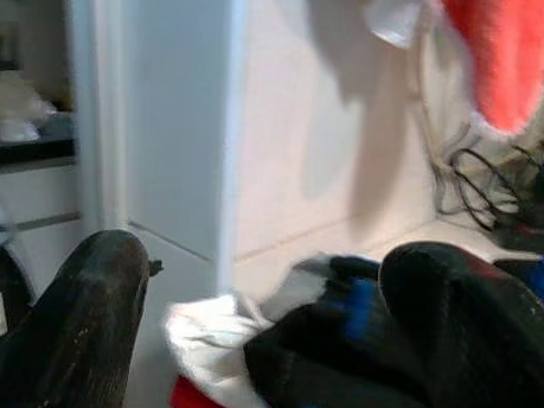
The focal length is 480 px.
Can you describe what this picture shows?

Two dark gripper fingers reach towards a crumpled pile of cloth beside a pale tiled wall, with a fluffy cloth hanging above and tangled cables to the right.

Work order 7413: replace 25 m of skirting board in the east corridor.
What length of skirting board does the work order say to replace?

The work order says to replace 25 m of skirting board.

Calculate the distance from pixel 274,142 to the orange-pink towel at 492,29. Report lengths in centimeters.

18.9

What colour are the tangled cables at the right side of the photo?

Black

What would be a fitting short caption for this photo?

Gripper over a pile of fabric

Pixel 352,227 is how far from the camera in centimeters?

57.6

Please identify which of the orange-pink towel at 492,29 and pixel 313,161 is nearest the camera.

orange-pink towel at 492,29

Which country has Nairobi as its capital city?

Nairobi is the capital city of Kenya.

